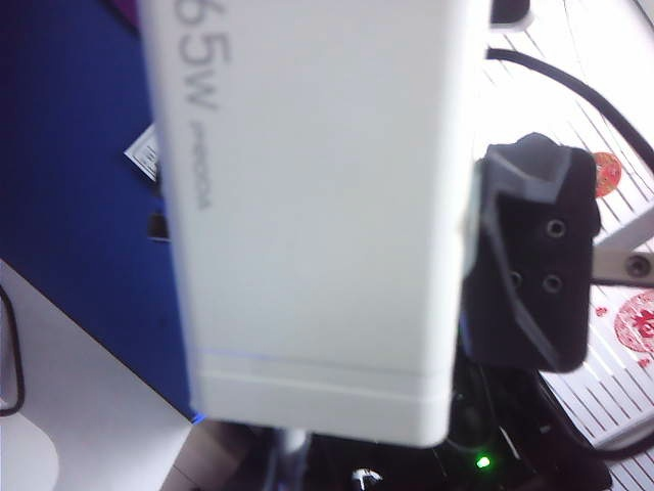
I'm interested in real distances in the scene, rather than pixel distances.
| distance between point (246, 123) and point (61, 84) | 22.4 inches |
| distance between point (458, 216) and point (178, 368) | 26.0 inches |
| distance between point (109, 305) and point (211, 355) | 24.4 inches |
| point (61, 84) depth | 20.5 inches |
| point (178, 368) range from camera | 25.8 inches |
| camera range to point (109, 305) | 24.6 inches |
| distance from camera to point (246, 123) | 2.4 inches |
